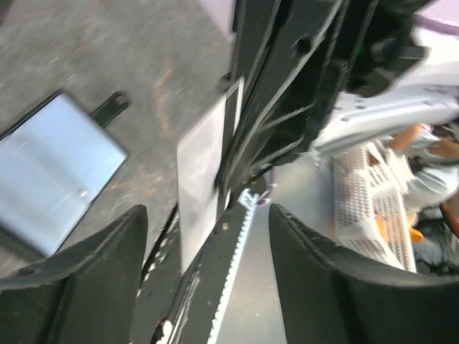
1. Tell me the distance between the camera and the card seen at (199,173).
128 mm.
